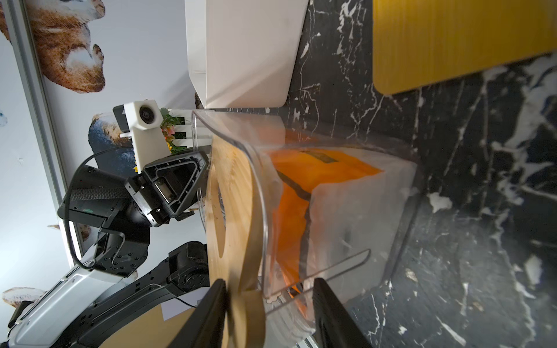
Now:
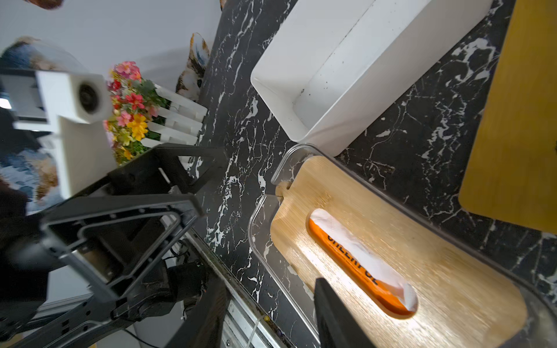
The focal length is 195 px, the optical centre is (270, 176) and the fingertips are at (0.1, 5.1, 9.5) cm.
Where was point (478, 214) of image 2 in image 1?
[400, 91]
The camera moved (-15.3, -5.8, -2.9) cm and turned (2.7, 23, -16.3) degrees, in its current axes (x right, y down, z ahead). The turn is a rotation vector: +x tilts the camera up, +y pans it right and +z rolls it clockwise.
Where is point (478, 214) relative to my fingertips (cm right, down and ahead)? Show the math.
Same point in image 1: (400, 91)
Lens distortion: small
With the camera's turn undone = (400, 91) rotated by (-2.7, -23, 16.3) degrees = (320, 137)
Parallax in x = 320 - 478 = -158 px
Pixels from centre = 320 - 270 = 50 px
Depth = (focal length · move right - pixels from centre · move ahead) / parallax = (195 · (-15.3) - 50 · (-2.9)) / (-158) = (-2983.5 - (-145)) / (-158) = -2838.5 / (-158) = 18.0 cm
Right of the camera ≈ 19.3 cm
Down from the camera ≈ 3.3 cm
From the fingertips = (right, down, depth) - fingertips = (19.3, 3.3, 18.0) - (0.1, 5.1, 9.5) = (19.2, -1.8, 8.5) cm
Would closing now pinch that exact spot? no
